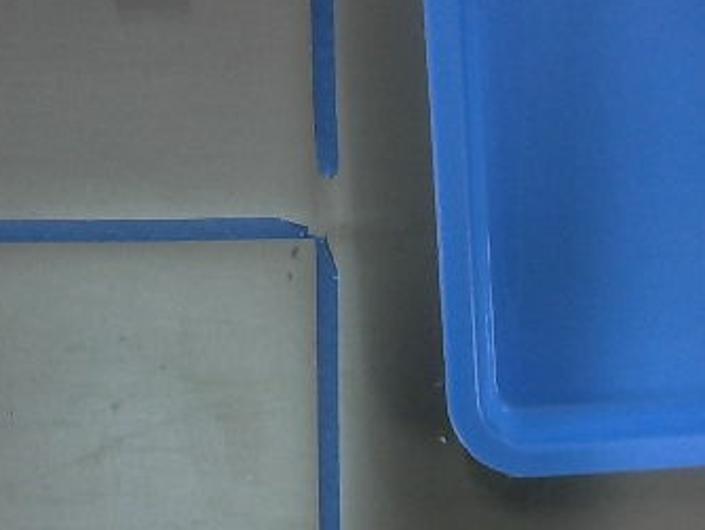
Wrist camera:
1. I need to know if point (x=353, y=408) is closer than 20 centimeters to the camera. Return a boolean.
False
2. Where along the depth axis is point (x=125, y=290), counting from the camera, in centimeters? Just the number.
45.9
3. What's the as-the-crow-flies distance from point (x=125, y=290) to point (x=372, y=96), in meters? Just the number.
0.145
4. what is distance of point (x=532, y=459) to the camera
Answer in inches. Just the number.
16.9
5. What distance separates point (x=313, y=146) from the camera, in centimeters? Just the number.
45.2
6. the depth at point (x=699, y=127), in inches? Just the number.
17.6
